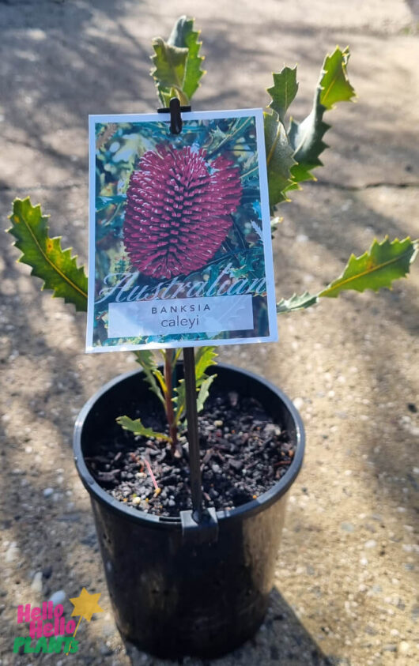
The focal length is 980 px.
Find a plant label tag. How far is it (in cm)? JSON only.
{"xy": [179, 232], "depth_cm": 52.2}
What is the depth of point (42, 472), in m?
0.823
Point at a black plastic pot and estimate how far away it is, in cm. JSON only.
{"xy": [171, 556], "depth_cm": 59.7}
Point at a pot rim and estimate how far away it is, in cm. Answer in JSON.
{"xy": [220, 514], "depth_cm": 58.0}
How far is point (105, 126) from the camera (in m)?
0.527
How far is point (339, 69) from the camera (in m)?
0.548
